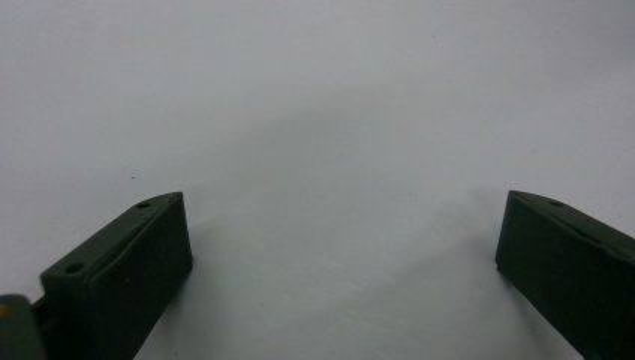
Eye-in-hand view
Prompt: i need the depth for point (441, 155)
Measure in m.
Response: 0.12 meters

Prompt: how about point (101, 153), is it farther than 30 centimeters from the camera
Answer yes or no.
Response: no

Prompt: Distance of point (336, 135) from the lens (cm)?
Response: 12 centimeters

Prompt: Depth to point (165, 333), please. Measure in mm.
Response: 91 millimeters

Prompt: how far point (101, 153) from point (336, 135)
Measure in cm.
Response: 8 centimeters

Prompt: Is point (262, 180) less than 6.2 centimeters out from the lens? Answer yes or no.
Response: no

